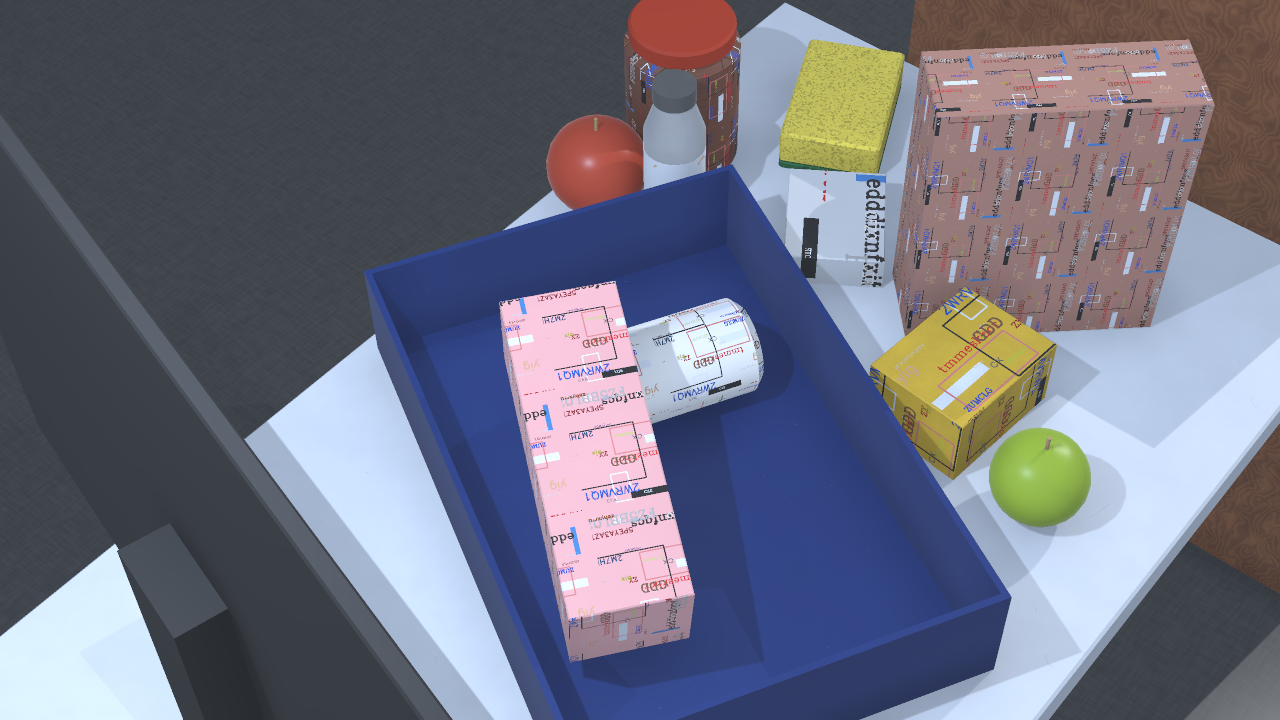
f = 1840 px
the box seen at (963,379) depth (from camera) - 1.15 m
nearer the camera, the spot at (751,26) or the spot at (661,72) - the spot at (661,72)
the jar seen at (694,51) camera distance - 1.25 m
farther-by the spot at (621,110) vs the spot at (447,361) - 1.14 m
depth at the spot at (103,180) - 2.29 m
measured depth of the spot at (25,559) - 1.91 m
the spot at (1158,259) camera depth - 1.19 m
Distance (the box seen at (963,379), the jar seen at (694,51)) - 0.30 m
